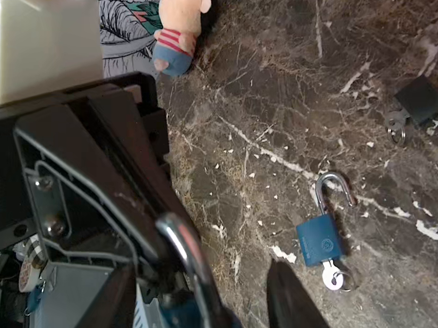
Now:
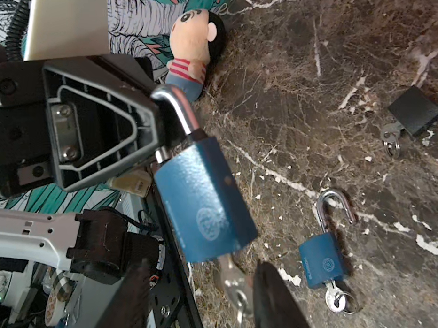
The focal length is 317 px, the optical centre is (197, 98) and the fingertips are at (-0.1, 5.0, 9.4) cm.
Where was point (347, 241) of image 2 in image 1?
[345, 223]
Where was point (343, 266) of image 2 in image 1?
[341, 247]
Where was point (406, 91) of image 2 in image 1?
[413, 80]
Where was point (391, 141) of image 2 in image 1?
[395, 129]
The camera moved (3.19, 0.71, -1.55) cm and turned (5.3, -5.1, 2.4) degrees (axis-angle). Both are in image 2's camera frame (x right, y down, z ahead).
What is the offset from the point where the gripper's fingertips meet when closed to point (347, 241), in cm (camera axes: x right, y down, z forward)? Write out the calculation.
Same point in image 1: (345, 223)
Lens distortion: small
Corrected for the turn = (345, 223) rotated by (-5.3, 5.1, -2.4) degrees = (395, 258)
Disparity in x = 395 - 347 = 48 px
Pixels from centre = 395 - 197 = 198 px
Depth = (focal length * move right - pixels from centre * move ahead) / disparity = (317 * 3.19 - 198 * (-1.55)) / 48 = (1011.23 - (-306.9)) / 48 = 1318.13 / 48 = 27.5 cm
Right of the camera: about 13.0 cm
Down from the camera: about 11.7 cm
Offset = (right, down, depth) - fingertips = (13.0, 11.7, 27.5) - (-0.1, 5.0, 9.4) = (13.1, 6.7, 18.1) cm
Would closing now pinch that exact spot? no
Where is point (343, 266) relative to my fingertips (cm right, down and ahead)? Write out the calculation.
Same point in image 1: (341, 247)
Lens distortion: small
Corrected for the turn = (341, 247) rotated by (-5.3, 5.1, -2.4) degrees = (393, 285)
Disparity in x = 393 - 343 = 50 px
Pixels from centre = 393 - 197 = 196 px
Depth = (focal length * move right - pixels from centre * move ahead) / disparity = (317 * 3.19 - 196 * (-1.55)) / 50 = (1011.23 - (-303.8)) / 50 = 1315.03 / 50 = 26.3 cm
Right of the camera: about 12.1 cm
Down from the camera: about 13.0 cm
Offset = (right, down, depth) - fingertips = (12.1, 13.0, 26.3) - (-0.1, 5.0, 9.4) = (12.2, 8.0, 16.9) cm
Would closing now pinch that exact spot? no
